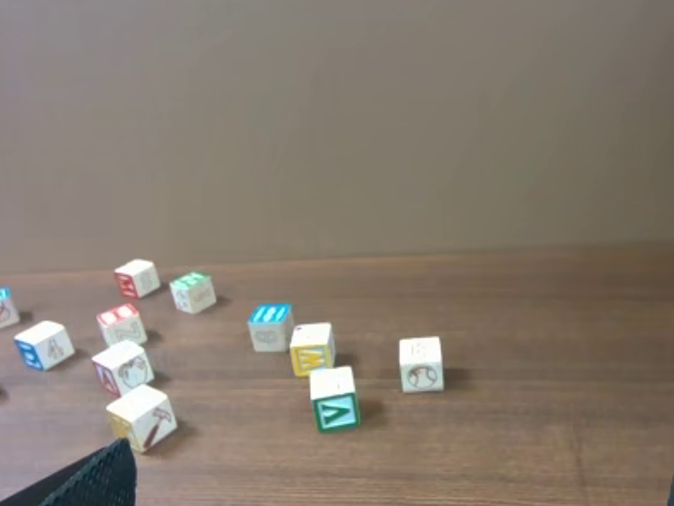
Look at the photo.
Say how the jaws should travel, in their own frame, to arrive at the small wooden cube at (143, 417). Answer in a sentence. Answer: Measured from the fingertips in gripper coordinates, the small wooden cube at (143, 417) lies 6.9 inches left, 6.7 inches down and 8.7 inches forward.
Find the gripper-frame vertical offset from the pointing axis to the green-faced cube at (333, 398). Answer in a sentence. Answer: The gripper's vertical error to the green-faced cube at (333, 398), expressed in its own frame, is 6.3 inches down.
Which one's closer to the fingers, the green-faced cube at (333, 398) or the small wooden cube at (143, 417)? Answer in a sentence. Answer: Of the green-faced cube at (333, 398) and the small wooden cube at (143, 417), the one closer to the gripper's fingertips is the green-faced cube.
